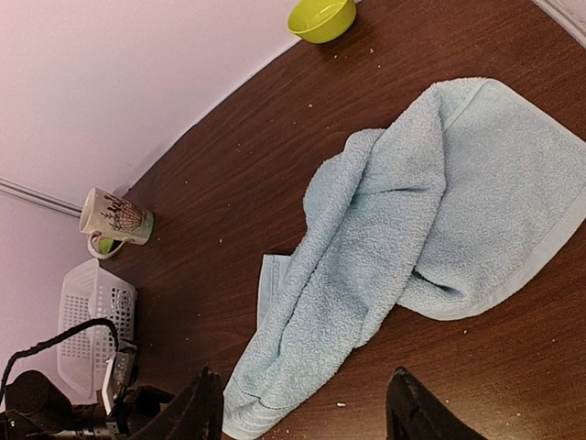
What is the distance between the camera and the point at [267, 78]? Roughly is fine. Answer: Around 49cm.
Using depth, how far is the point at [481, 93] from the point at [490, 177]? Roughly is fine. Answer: It's about 8cm.
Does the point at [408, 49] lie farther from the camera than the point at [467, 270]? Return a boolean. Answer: true
